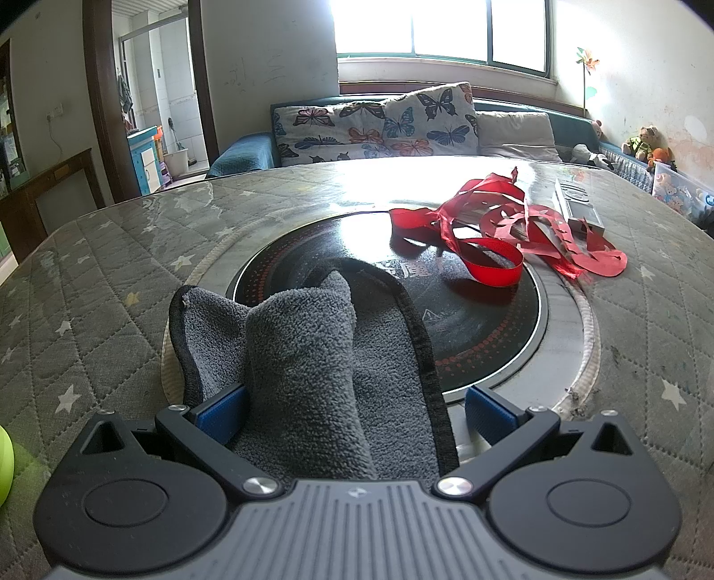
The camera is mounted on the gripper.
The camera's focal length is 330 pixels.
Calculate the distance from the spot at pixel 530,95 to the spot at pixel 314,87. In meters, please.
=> 1.64
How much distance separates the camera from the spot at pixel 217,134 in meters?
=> 1.60
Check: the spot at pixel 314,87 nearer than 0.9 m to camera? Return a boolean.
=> False
